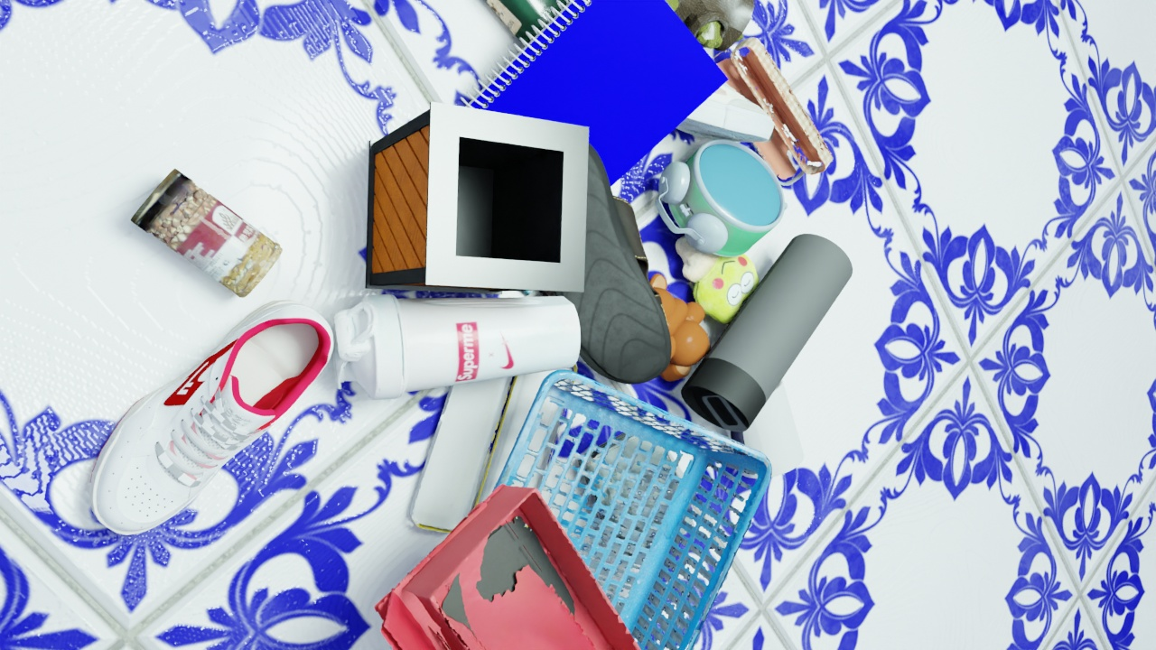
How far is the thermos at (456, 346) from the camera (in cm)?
76.8
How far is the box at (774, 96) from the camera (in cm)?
97.8
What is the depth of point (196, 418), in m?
0.629
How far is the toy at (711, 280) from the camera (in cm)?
96.0
